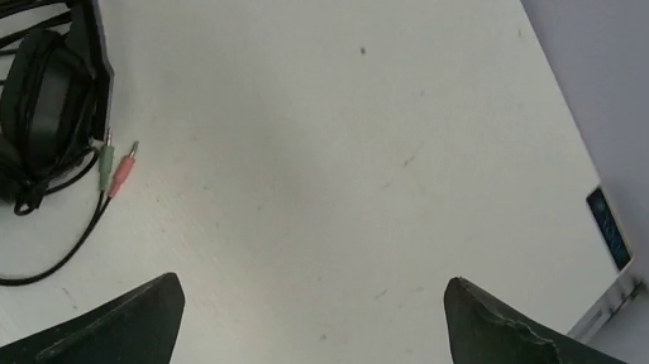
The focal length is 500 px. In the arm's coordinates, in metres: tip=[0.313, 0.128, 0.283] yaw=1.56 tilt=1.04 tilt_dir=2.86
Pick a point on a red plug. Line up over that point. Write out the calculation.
Red plug: at (128, 161)
Going straight down, the gripper lands at: (182, 282)
Gap right in the image ≈ -0.045 m
Gap up in the image ≈ 0.091 m
Image right, in the arm's axes = (cos(yaw), sin(yaw)) = (cos(1.56), sin(1.56)) = (0.011, 1.000)
Image up, in the arm's axes = (-sin(yaw), cos(yaw)) = (-1.000, 0.011)
Move = gap right × image right + gap up × image up = -0.045 × (0.011, 1.000) + 0.091 × (-1.000, 0.011) = (-0.091, -0.044) m
Goal = tip + move = (0.313, 0.128) + (-0.091, -0.044) = (0.222, 0.084) m
Length of the move = √((-0.091)² + (-0.044)²) = 0.101 m
Lined up already (within 0.02 m)? 0.101 ≥ 0.02, so no
